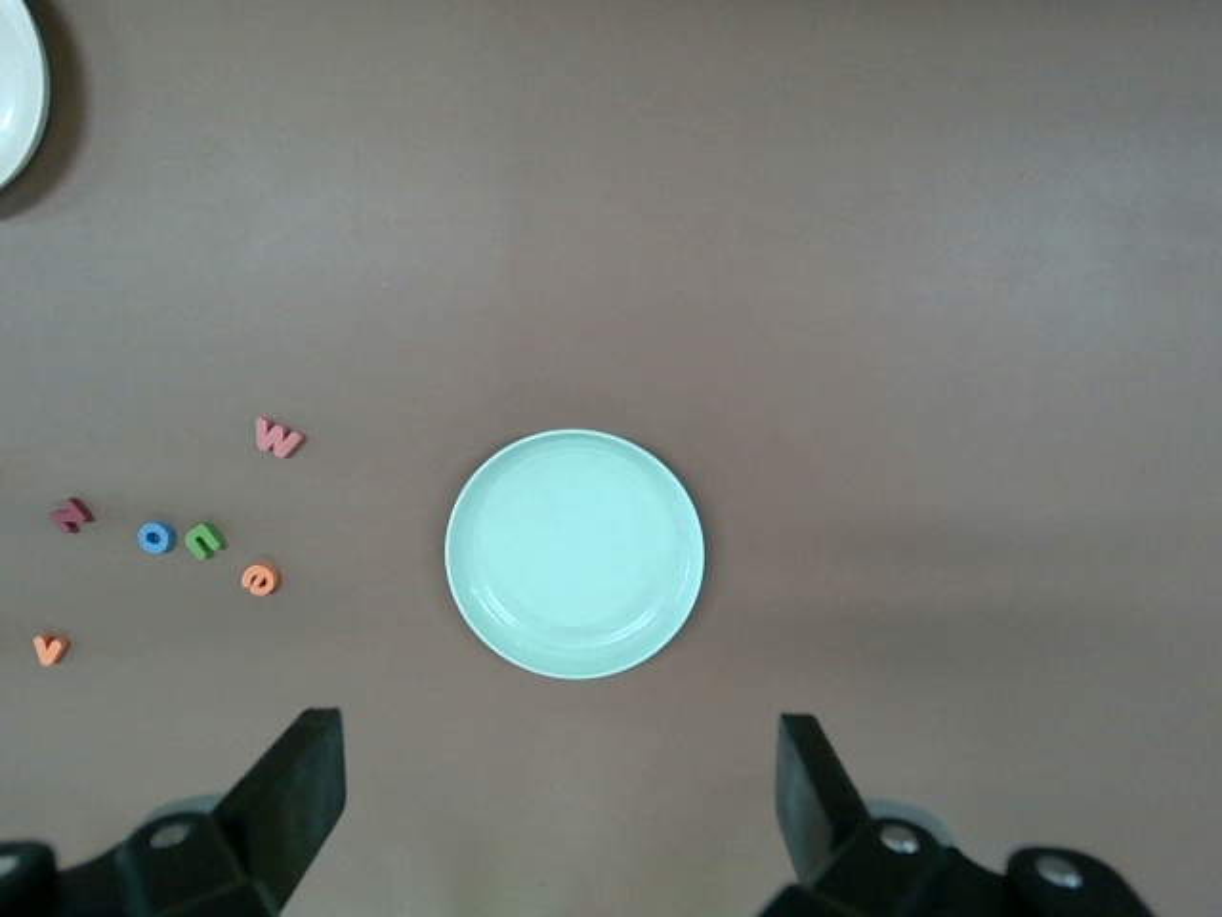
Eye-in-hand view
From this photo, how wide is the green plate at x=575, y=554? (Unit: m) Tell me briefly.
The green plate at x=575, y=554: about 0.200 metres.

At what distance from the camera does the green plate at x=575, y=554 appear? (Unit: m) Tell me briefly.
About 0.586 metres from the camera.

